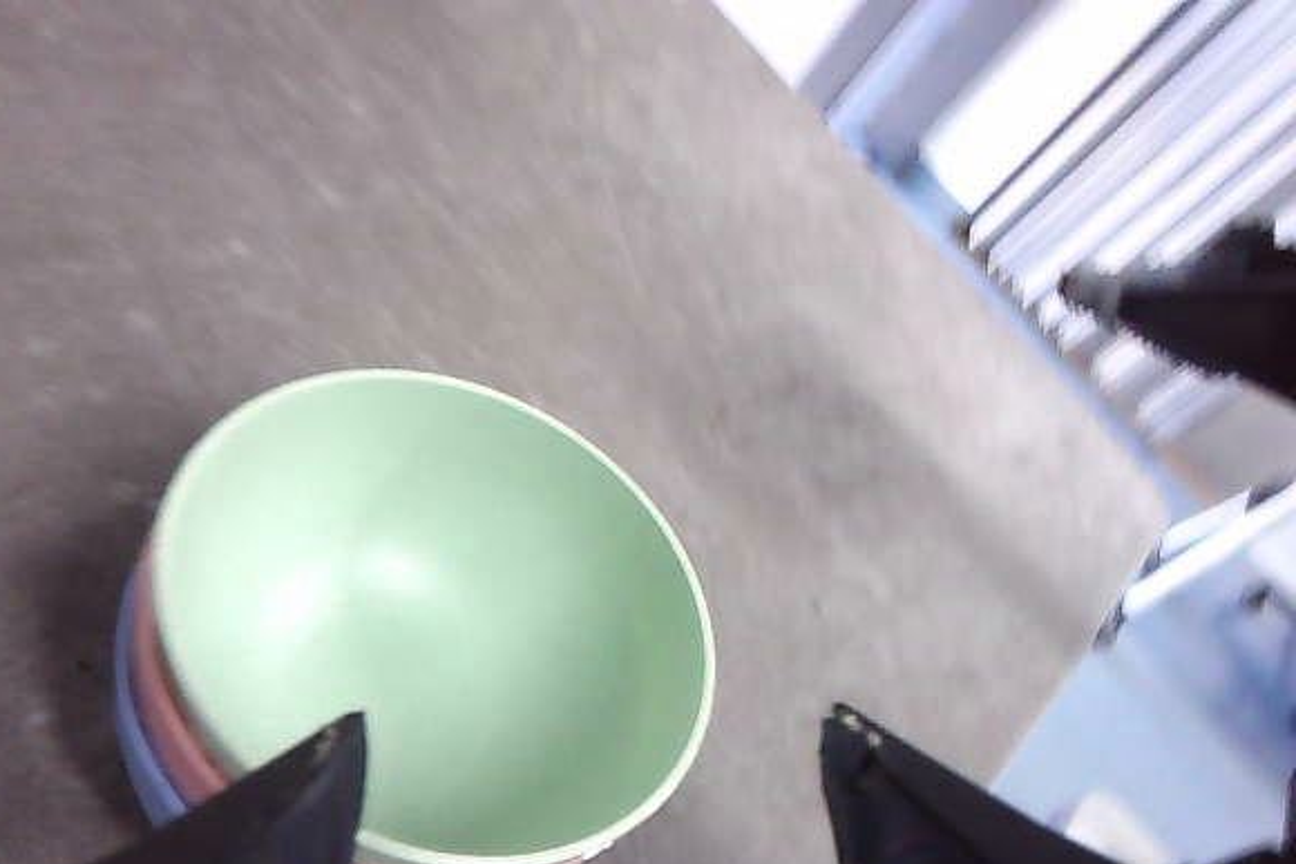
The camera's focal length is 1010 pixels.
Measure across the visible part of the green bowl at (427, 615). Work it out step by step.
Real size ≈ 14.7 cm
Edges: (195, 448), (666, 795)
Size in pixels = √((666 − 195)² + (795 − 448)²) = 585 px
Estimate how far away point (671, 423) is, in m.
0.566
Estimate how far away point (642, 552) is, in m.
0.319
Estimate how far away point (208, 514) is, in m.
0.265
